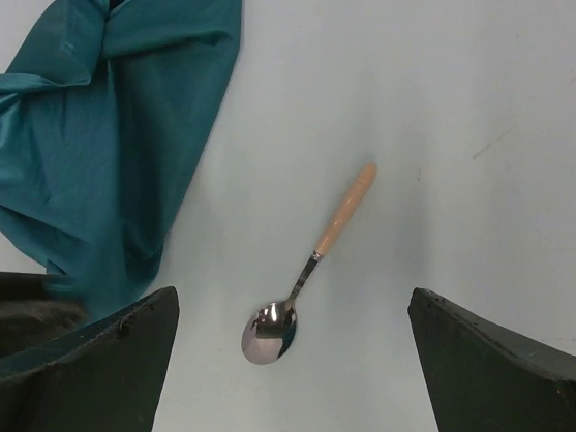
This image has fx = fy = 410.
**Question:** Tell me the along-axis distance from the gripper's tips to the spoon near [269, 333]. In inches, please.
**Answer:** Looks like 2.1 in.

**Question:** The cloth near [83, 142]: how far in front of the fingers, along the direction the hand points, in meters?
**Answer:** 0.236 m from the fingertips.

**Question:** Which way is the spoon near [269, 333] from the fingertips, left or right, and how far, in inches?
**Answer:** My estimate is 0.6 in left.

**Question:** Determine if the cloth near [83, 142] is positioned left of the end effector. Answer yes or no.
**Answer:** Yes.

